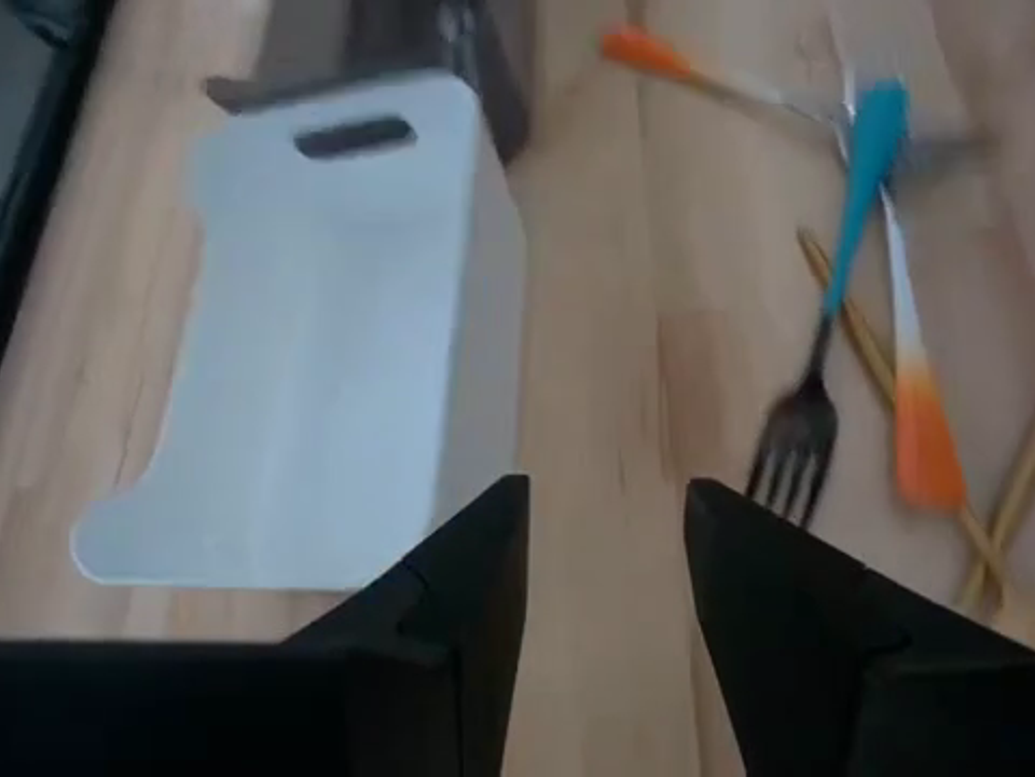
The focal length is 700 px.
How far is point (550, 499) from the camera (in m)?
0.279
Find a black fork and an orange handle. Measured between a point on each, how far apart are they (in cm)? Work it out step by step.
Black fork: at (798, 434), depth ≈ 25.7 cm
Orange handle: at (630, 46), depth ≈ 35.7 cm
Difference in the image plane ≈ 20.0 cm
Depth difference = 35.7 − 25.7 = 10.0 cm
Distance = √(difference in the image plane² + depth difference²) = √(20.0² + 10.0²) = 22.4 cm
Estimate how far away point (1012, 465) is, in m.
0.236
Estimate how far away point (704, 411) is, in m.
0.275
